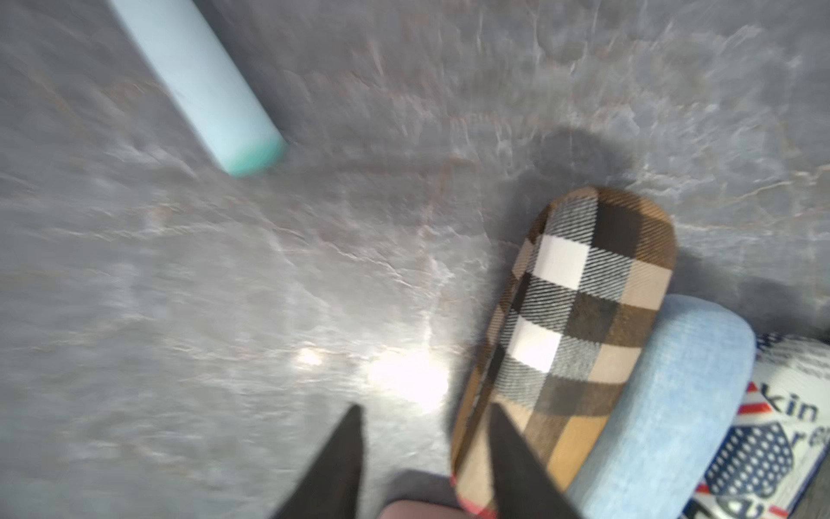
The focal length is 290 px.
Question: Give the depth of the light blue fabric oval case seen at (664, 404) relative to the camera.
[1] 12.7 cm
[2] 7.0 cm
Answer: [1]

Question: aligned with the light blue fabric oval case seen at (664, 404) within 5 cm?
[1] Yes
[2] No
Answer: [2]

